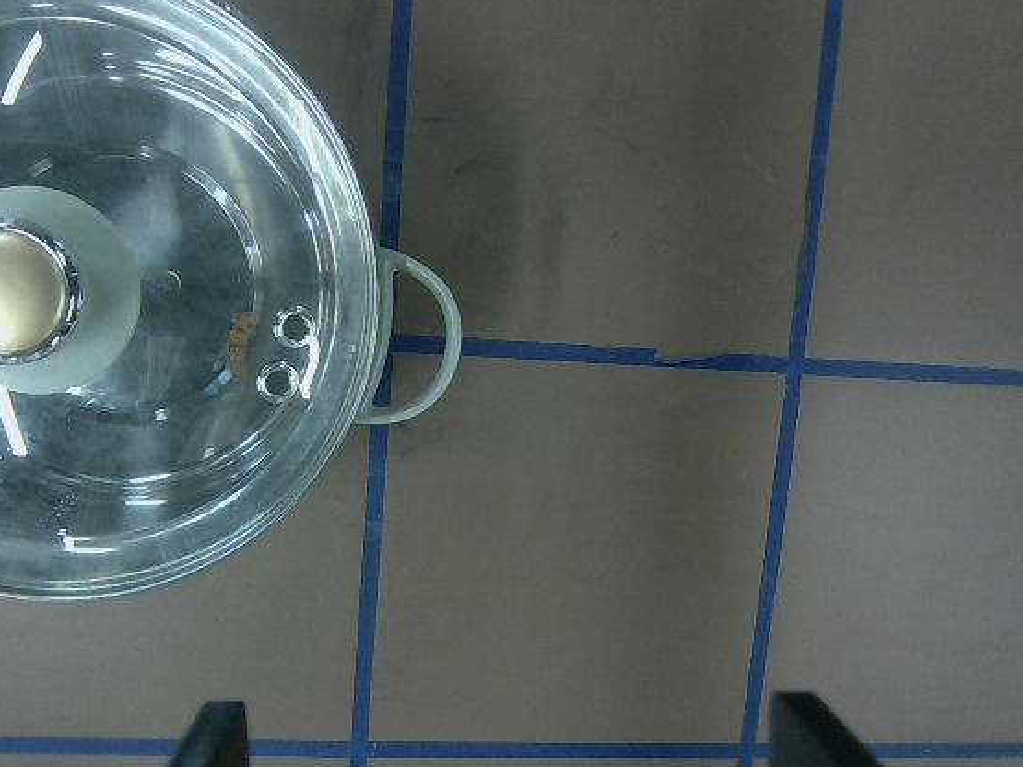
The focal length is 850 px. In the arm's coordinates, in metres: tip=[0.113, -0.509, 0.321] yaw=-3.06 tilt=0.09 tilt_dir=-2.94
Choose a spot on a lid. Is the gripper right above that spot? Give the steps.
Lid: pixel (111, 253)
Spot straight below the gripper: (408, 459)
Error right in the picture ≈ -0.106 m
Error up in the picture ≈ 0.100 m
Picture right, in the arm's axes = (cos(yaw), sin(yaw)) = (cos(-3.06), sin(-3.06)) = (-0.997, -0.082)
Picture up, in the arm's axes = (-sin(yaw), cos(yaw)) = (0.082, -0.997)
Move = error right * picture right + error up * picture up = -0.106 * (-0.997, -0.082) + 0.100 * (0.082, -0.997) = (0.114, -0.091) m
New position = tip + move = (0.113, -0.509) + (0.114, -0.091) = (0.227, -0.600) m
Length of the move = sqrt(0.114^2 + (-0.091)^2) = 0.146 m
Lined up (within 0.02 m)? 0.146 >= 0.02, so no
